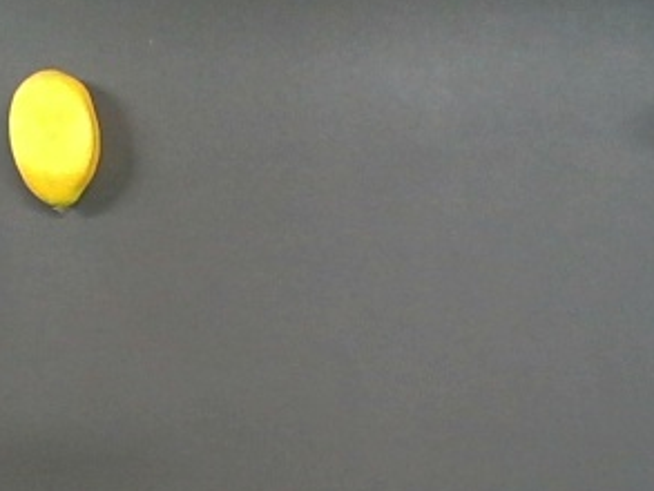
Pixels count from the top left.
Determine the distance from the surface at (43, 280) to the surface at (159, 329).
8.7 centimetres.
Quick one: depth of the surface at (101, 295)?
58.9 centimetres.
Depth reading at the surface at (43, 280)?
58.6 centimetres.
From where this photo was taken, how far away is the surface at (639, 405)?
61.8 centimetres.
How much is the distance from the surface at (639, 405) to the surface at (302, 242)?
26.7 centimetres.
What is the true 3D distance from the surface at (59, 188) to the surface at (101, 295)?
8.3 centimetres.
